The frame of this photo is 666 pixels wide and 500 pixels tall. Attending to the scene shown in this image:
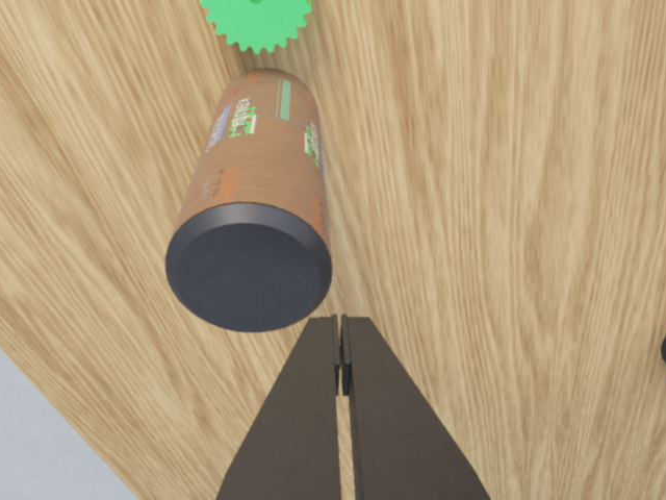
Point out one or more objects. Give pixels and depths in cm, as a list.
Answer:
- can (255,210): 14.4 cm

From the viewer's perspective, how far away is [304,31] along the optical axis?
23.9 cm

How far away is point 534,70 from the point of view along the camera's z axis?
0.257 meters

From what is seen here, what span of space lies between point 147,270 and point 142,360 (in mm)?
89

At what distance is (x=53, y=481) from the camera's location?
1863mm

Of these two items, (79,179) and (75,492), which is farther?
(75,492)

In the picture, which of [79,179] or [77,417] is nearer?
[79,179]

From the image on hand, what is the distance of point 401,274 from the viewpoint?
0.334m

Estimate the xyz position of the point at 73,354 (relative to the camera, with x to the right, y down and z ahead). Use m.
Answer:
(-0.190, 0.076, 0.363)

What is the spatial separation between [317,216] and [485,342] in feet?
0.854

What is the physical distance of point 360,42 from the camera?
244mm

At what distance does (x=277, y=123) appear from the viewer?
0.193 meters

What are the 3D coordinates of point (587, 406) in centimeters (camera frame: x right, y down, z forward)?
(21.7, 13.4, 43.4)

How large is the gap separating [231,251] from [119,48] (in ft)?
0.495

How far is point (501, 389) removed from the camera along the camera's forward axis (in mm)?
413

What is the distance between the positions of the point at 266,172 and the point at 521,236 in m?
0.214

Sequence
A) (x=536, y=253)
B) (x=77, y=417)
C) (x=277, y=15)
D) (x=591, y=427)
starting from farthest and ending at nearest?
(x=591, y=427), (x=77, y=417), (x=536, y=253), (x=277, y=15)

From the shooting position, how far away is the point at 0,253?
0.306 m
